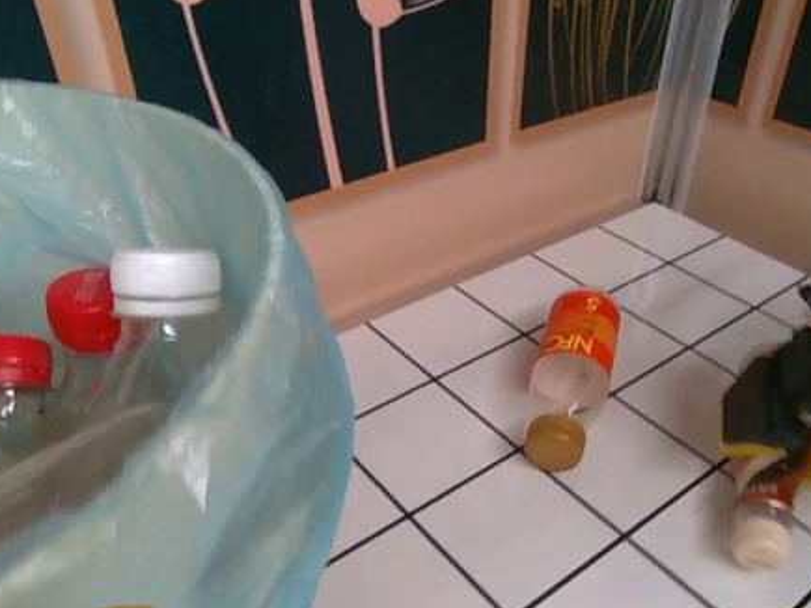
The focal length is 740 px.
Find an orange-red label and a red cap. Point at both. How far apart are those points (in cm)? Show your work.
Orange-red label: pixel (584, 317), depth ~ 56.0 cm
Red cap: pixel (79, 299), depth ~ 24.3 cm
Gap across the image ~ 22.8 cm
Depth gap = 56.0 - 24.3 = 31.7 cm
Total distance = sqrt(gap across the image**2 + depth gap**2) = sqrt(22.8**2 + 31.7**2) = 39.0 cm
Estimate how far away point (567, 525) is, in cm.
48.4
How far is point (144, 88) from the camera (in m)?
0.478
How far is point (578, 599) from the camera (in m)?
0.441
